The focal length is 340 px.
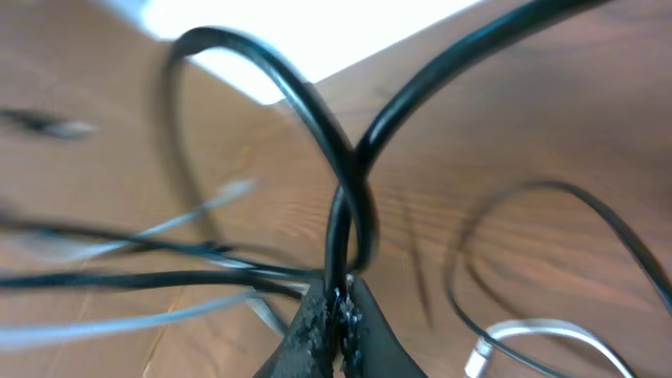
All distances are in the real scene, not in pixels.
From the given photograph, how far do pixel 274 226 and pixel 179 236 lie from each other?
1.199 ft

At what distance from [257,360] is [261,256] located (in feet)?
0.57

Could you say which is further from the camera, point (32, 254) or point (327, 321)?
point (32, 254)

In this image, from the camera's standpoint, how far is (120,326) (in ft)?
2.52

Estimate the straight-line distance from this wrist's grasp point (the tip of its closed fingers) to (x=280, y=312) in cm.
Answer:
40.4

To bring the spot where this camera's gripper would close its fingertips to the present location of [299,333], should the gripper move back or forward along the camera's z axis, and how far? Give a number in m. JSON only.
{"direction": "back", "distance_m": 0.029}

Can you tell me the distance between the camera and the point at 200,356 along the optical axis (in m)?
0.60

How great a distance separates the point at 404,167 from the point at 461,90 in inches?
4.22

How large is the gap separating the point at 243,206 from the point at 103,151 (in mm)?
335

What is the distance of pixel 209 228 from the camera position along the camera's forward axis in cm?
87.5

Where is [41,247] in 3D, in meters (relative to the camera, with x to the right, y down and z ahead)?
(-0.601, 0.124, 0.695)

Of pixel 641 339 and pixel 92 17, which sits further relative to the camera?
pixel 92 17

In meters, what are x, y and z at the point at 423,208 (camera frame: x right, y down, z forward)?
(0.094, 0.022, 0.352)

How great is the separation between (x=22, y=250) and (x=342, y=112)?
696 millimetres

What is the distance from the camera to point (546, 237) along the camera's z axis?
247 millimetres

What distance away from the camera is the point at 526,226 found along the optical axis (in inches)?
10.33

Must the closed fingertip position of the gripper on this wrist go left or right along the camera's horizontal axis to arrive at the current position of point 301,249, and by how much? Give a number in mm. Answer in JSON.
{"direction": "left", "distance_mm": 45}

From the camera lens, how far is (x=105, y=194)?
75.8 centimetres

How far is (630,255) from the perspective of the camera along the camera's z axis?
206 mm

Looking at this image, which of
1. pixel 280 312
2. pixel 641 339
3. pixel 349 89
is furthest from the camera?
pixel 349 89

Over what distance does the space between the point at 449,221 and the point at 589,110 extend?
141mm

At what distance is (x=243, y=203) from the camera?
779mm

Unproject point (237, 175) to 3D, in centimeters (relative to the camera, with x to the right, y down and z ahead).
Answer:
(-25.1, -2.9, 90.2)

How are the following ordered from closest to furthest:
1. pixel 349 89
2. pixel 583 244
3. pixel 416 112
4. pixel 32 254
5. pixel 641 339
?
pixel 641 339, pixel 583 244, pixel 416 112, pixel 349 89, pixel 32 254

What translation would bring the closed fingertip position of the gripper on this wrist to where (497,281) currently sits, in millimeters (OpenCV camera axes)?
(127, 38, 166)

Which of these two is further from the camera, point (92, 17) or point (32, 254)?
point (92, 17)

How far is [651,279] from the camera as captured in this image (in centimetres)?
19.4
